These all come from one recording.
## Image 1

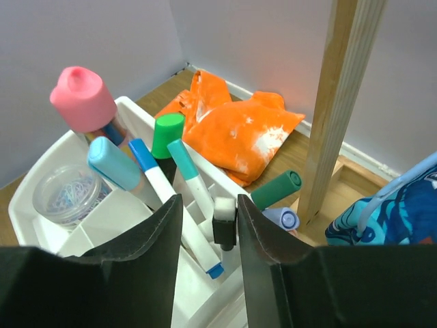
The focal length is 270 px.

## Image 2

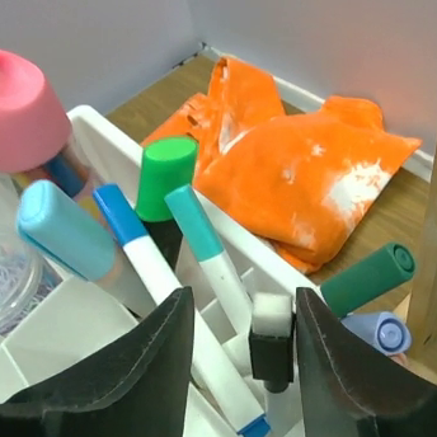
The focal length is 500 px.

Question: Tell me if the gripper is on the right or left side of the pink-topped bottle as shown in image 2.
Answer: right

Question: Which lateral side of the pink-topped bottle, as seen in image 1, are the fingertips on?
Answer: right

